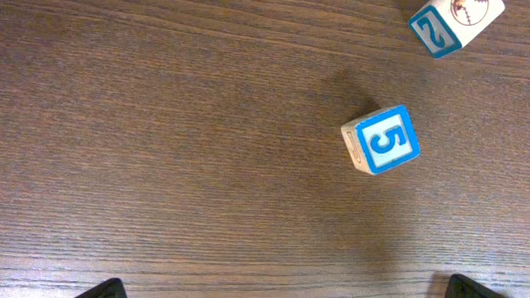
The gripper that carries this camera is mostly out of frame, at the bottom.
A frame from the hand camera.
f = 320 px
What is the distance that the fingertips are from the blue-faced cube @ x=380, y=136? around 11.0 cm
